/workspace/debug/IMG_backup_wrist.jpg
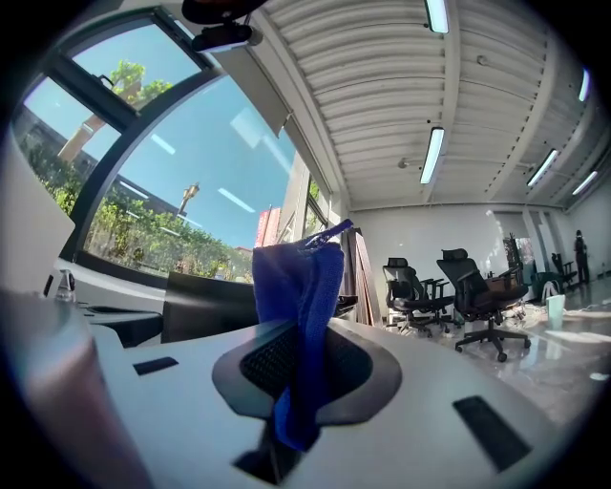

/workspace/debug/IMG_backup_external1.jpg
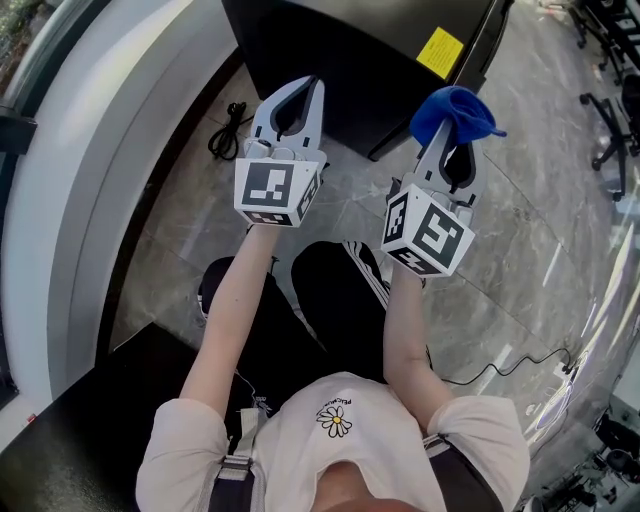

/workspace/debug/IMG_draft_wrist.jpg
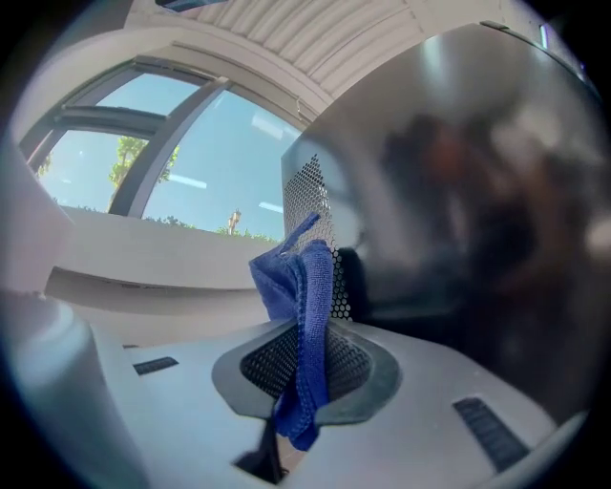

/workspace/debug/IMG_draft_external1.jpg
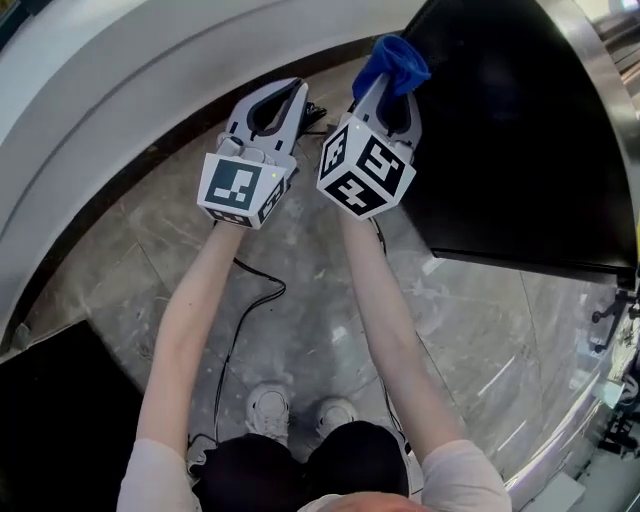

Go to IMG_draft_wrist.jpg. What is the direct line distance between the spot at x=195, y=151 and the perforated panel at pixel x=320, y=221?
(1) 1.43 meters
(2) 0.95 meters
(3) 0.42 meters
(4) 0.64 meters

2

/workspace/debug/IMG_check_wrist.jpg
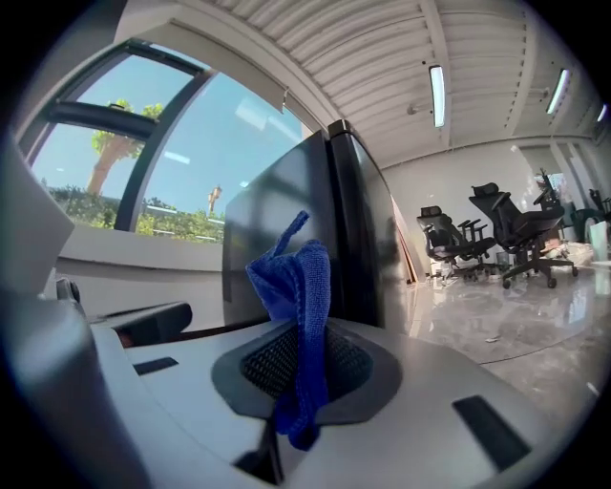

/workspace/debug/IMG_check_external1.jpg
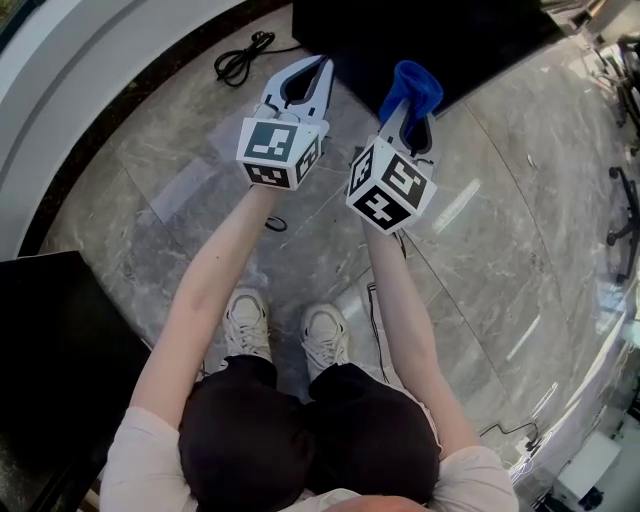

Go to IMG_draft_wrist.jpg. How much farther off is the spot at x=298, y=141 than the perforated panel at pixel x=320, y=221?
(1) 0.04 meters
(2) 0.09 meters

1

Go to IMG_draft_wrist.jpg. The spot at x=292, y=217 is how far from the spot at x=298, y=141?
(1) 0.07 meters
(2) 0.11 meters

2

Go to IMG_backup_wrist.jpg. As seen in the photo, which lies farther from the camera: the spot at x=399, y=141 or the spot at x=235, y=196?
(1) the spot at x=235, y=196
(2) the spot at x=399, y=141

2

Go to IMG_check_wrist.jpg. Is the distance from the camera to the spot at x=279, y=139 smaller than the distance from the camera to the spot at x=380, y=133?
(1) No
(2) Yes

2

